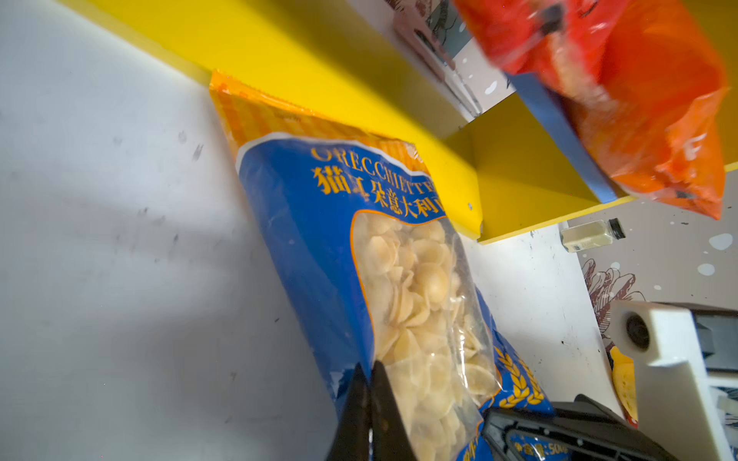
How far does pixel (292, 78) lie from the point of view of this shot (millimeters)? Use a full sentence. From the lens, pixel (292, 78) is about 208 mm away.
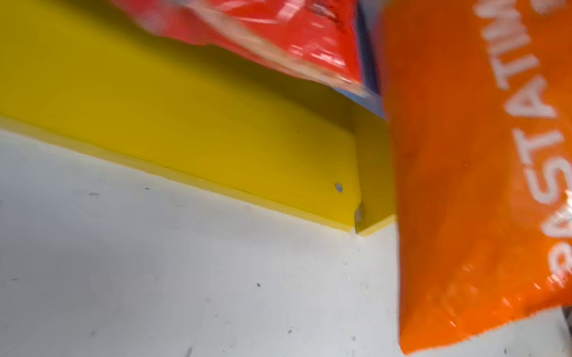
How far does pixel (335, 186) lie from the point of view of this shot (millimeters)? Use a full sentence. From the lens, pixel (335, 186) is about 351 mm away.
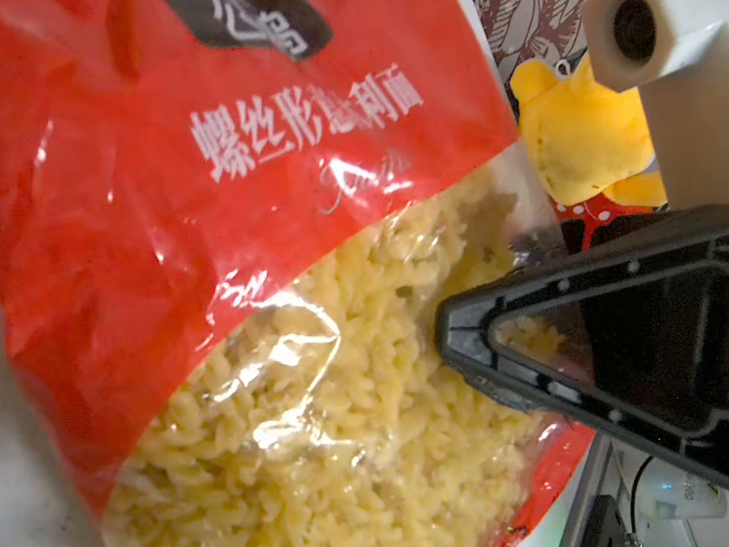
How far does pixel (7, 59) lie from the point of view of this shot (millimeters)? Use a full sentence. From the lens, pixel (7, 59) is about 76 mm away.
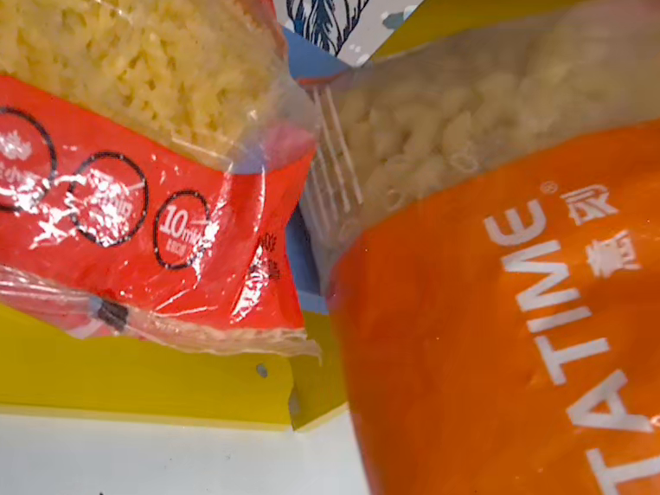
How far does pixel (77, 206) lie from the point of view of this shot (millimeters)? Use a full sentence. From the lens, pixel (77, 206) is about 133 mm away.
